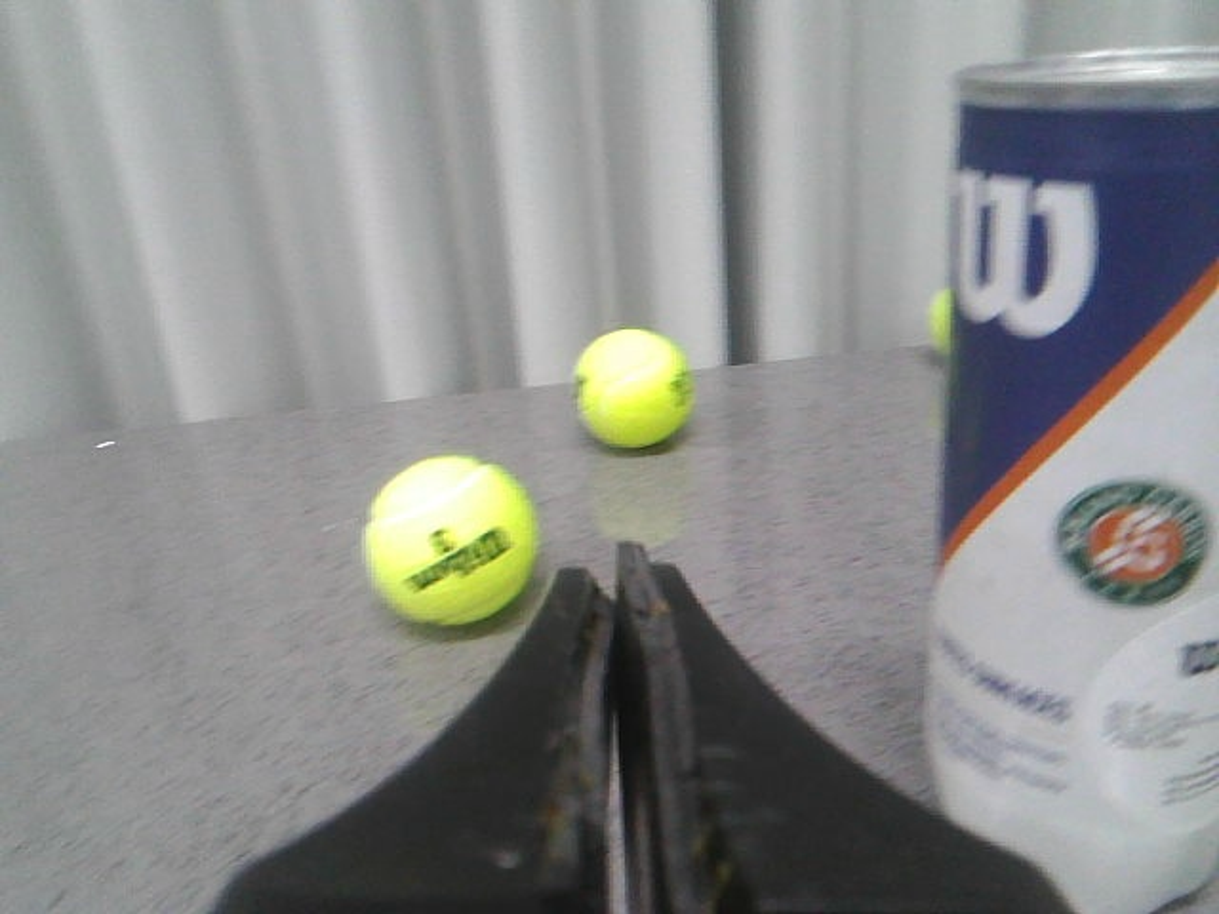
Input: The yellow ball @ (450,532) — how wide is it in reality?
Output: Roughly 0.067 m.
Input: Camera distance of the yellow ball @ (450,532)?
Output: Roughly 0.355 m from the viewpoint.
